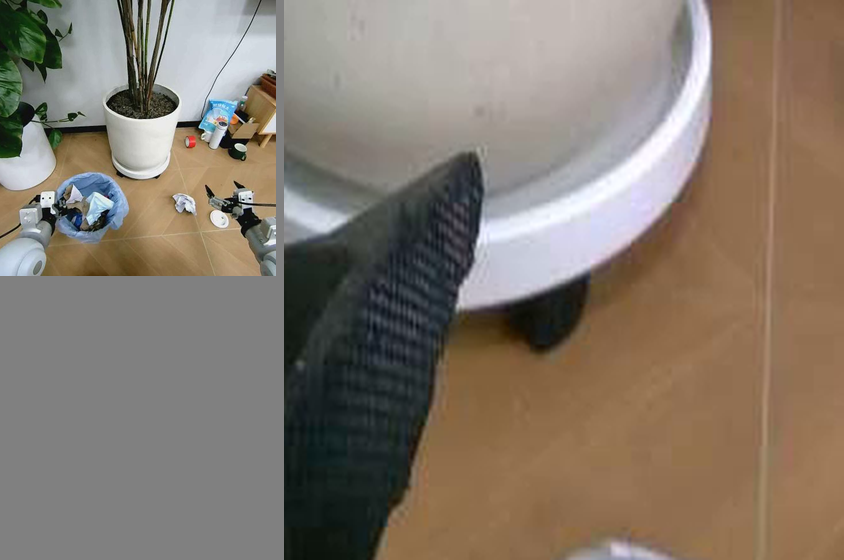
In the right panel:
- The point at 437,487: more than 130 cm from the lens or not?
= no
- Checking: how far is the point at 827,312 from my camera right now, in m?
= 0.630
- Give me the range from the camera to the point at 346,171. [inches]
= 21.5
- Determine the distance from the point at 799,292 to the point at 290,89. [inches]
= 15.0
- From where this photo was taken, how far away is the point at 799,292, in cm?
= 64.3
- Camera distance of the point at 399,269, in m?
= 0.100
